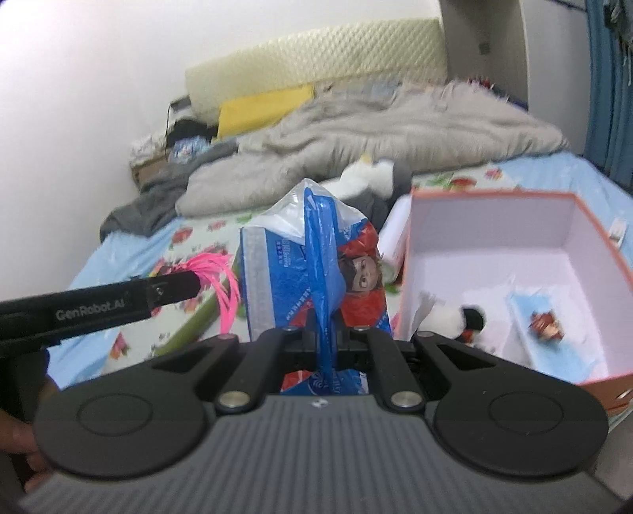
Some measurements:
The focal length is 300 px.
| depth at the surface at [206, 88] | 1.743m |
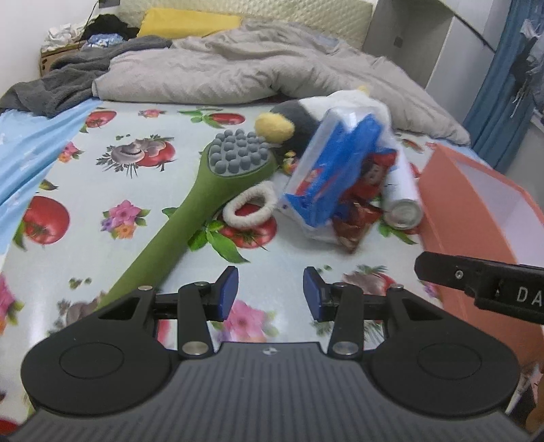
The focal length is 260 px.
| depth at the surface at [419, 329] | 0.060m |
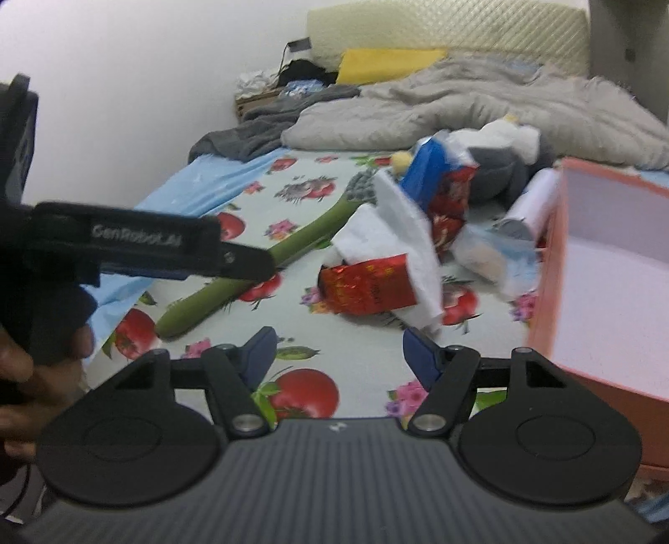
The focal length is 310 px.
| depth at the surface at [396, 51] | 1.524m |
